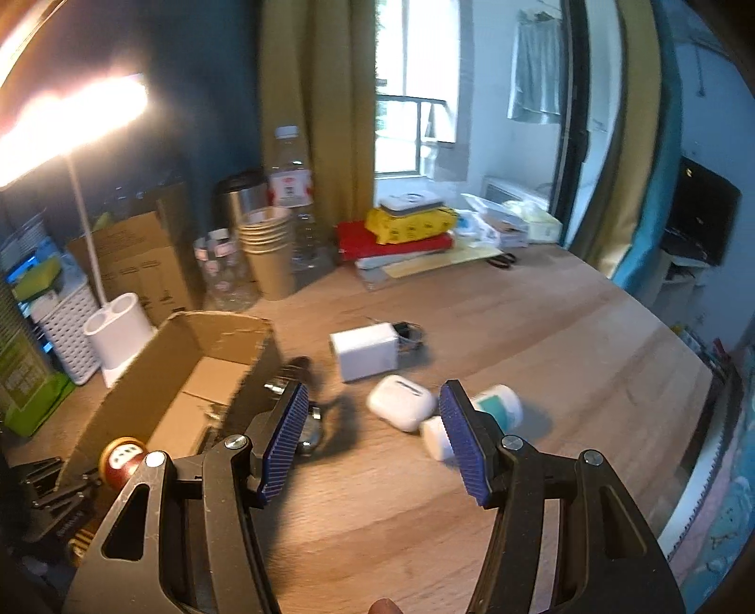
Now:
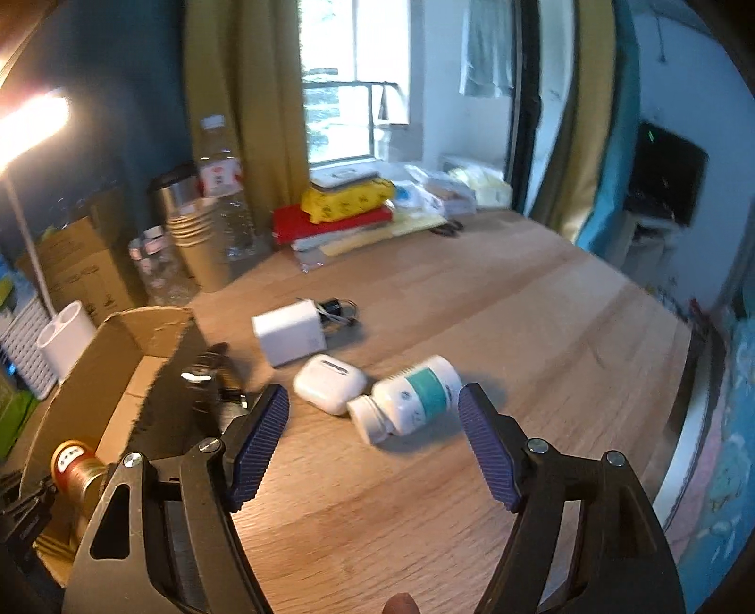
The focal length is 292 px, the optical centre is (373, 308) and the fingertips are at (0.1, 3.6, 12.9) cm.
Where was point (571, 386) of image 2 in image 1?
[607, 419]
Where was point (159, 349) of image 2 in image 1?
[223, 353]
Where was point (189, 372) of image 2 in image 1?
[274, 384]
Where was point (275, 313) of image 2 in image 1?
[354, 332]
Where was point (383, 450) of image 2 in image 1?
[448, 466]
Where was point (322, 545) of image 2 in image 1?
[386, 549]
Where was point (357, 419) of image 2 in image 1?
[433, 437]
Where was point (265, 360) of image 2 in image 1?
[337, 375]
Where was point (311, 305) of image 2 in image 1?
[388, 328]
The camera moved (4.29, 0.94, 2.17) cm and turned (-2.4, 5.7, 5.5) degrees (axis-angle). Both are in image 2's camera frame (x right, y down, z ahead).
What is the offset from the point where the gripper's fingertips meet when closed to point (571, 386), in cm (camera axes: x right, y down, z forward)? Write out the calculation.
Match in image 1: (607, 419)
Lens distortion: too large to triangulate
Depth ≈ 21.7 cm
Right of the camera ≈ 18.3 cm
Down from the camera ≈ 7.2 cm
Offset = (right, down, depth) − fingertips = (18.3, 7.2, 21.7) − (0.1, 3.6, 12.9) = (18.2, 3.6, 8.8) cm
Between the fingers? no
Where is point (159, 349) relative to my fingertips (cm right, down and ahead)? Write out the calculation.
Match in image 1: (223, 353)
Lens distortion: too large to triangulate
Depth ≈ 25.1 cm
Right of the camera ≈ -23.2 cm
Down from the camera ≈ 4.4 cm
Offset = (right, down, depth) − fingertips = (-23.2, 4.4, 25.1) − (0.1, 3.6, 12.9) = (-23.3, 0.8, 12.2) cm
Between the fingers? no
